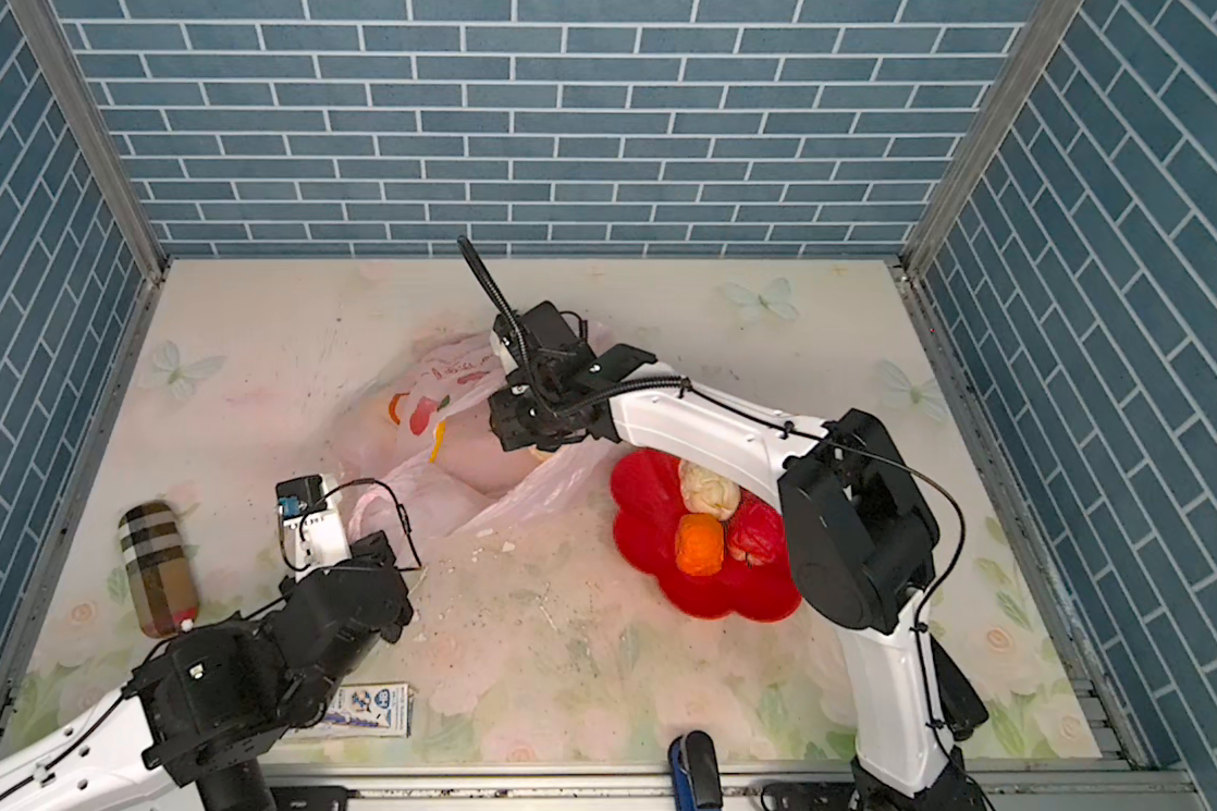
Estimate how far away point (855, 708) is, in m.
0.636
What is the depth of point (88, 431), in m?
1.093
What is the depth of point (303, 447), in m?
1.028
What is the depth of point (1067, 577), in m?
0.960
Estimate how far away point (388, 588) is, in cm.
57.2
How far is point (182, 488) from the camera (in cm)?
98.8
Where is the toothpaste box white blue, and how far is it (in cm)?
(366, 709), 81.1 cm
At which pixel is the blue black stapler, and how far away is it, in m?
(691, 753), 0.754 m
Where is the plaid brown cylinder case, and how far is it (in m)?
(150, 532), 0.912 m
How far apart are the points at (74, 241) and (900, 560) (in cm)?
102.2
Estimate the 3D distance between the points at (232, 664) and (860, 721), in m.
0.488
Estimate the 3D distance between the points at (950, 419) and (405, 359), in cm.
74.0
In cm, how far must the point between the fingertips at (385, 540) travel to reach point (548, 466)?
17.8
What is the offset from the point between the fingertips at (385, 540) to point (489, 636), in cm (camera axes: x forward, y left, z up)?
11.3, -9.6, -13.4
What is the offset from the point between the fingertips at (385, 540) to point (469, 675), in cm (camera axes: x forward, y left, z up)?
8.7, -7.6, -16.5
